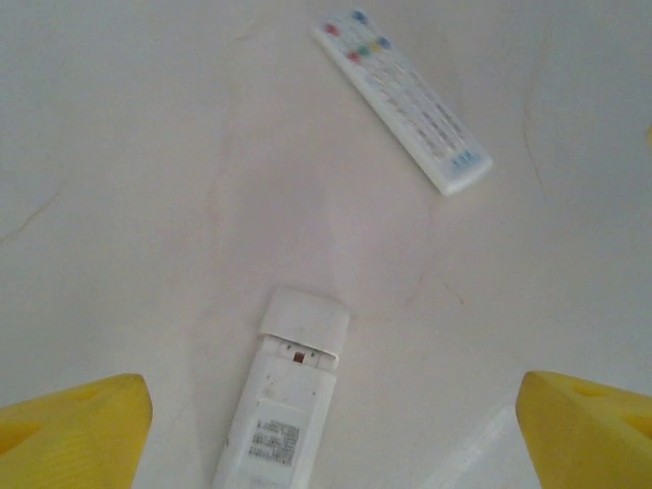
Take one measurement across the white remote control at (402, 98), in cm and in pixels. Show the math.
Actual size ≈ 4.7 cm
Edges: (380, 117), (424, 81)
Size in the image = √((424 − 380)² + (117 − 81)²) = 57 px
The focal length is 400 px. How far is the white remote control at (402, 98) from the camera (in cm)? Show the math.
Depth = focal length × actual size ÷ size in the image = 400 × 4.7 ÷ 57 = 33.0 cm
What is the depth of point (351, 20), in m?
0.332
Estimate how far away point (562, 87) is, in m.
0.367
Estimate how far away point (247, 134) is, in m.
0.305
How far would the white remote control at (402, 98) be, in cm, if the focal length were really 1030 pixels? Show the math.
Depth = focal length × actual size ÷ size in the image = 1030 × 4.7 ÷ 57 = 84.9 cm
